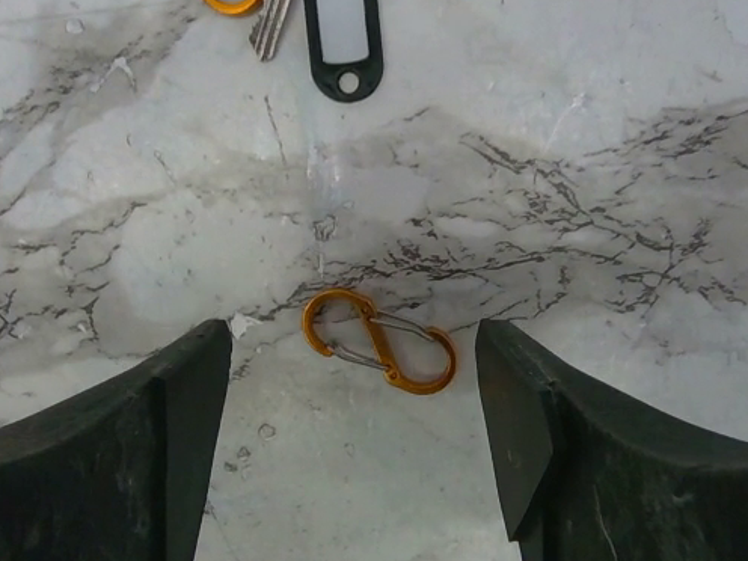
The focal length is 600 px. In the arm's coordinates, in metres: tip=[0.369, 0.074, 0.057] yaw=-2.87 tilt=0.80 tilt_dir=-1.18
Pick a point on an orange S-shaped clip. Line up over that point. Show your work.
Orange S-shaped clip: pixel (374, 321)
Where the gripper would land: (371, 303)
Gap right in the image ~ 0.001 m
Gap up in the image ~ -0.007 m
Image right, in the arm's axes = (cos(yaw), sin(yaw)) = (cos(-2.87), sin(-2.87)) = (-0.963, -0.268)
Image up, in the arm's axes = (-sin(yaw), cos(yaw)) = (0.268, -0.963)
Move = gap right * image right + gap up * image up = 0.001 * (-0.963, -0.268) + (-0.007) * (0.268, -0.963) = (-0.003, 0.006) m
New position = tip + move = (0.369, 0.074) + (-0.003, 0.006) = (0.366, 0.080) m
Distance to move = sqrt((-0.003)**2 + 0.006**2) = 0.007 m
Lined up to begin with (within 0.02 m)? 0.007 < 0.02, so yes
